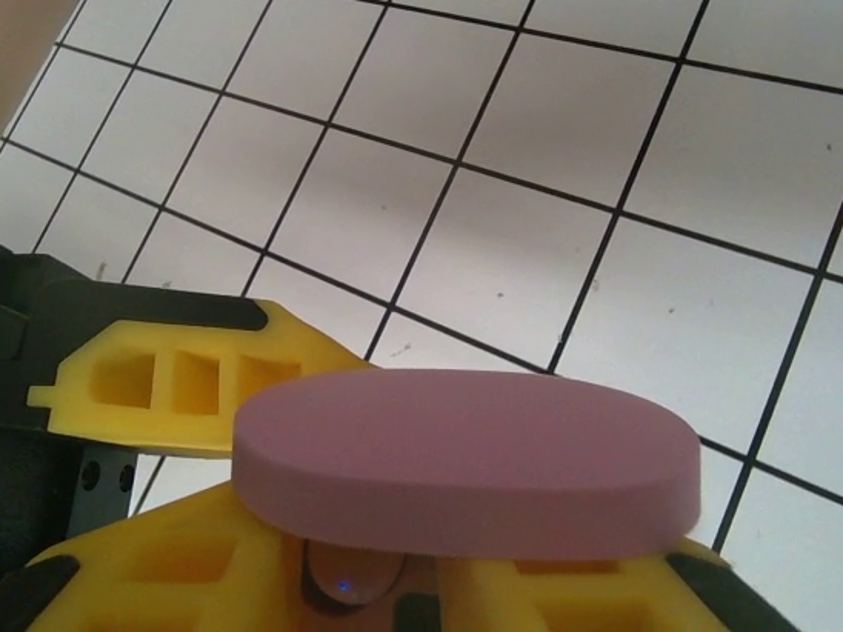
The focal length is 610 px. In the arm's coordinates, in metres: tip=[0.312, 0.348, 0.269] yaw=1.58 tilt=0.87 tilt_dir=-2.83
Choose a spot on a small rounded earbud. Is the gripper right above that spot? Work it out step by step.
Small rounded earbud: pixel (349, 580)
Where the gripper would land: (529, 489)
Gap right in the image ≈ 0.003 m
Gap up in the image ≈ -0.010 m
Image right, in the arm's axes = (cos(yaw), sin(yaw)) = (cos(1.58), sin(1.58)) = (-0.009, 1.000)
Image up, in the arm's axes = (-sin(yaw), cos(yaw)) = (-1.000, -0.009)
Move = gap right × image right + gap up × image up = 0.003 × (-0.009, 1.000) + (-0.010) × (-1.000, -0.009) = (0.010, 0.003) m
Goal = tip + move = (0.312, 0.348) + (0.010, 0.003) = (0.322, 0.351) m
Length of the move = √(0.010² + 0.003²) = 0.010 m
Lined up (within 0.02 m)? 0.010 < 0.02, so yes
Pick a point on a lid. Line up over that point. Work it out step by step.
Lid: pixel (466, 460)
Where the gripper would land: (529, 489)
Gap right in the image ≈ 0.019 m (measured in the arm's xy plane; from this camera angle, the point appears left of the landing spot)
Gap up in the image ≈ 0.004 m
Image right, in the arm's axes = (cos(yaw), sin(yaw)) = (cos(1.58), sin(1.58)) = (-0.009, 1.000)
Image up, in the arm's axes = (-sin(yaw), cos(yaw)) = (-1.000, -0.009)
Move = gap right × image right + gap up × image up = 0.019 × (-0.009, 1.000) + 0.004 × (-1.000, -0.009) = (-0.004, 0.019) m
Goal = tip + move = (0.312, 0.348) + (-0.004, 0.019) = (0.308, 0.367) m
Length of the move = √((-0.004)² + 0.019²) = 0.019 m
Lined up before moving (within 0.02 m)? 0.019 < 0.02, so yes
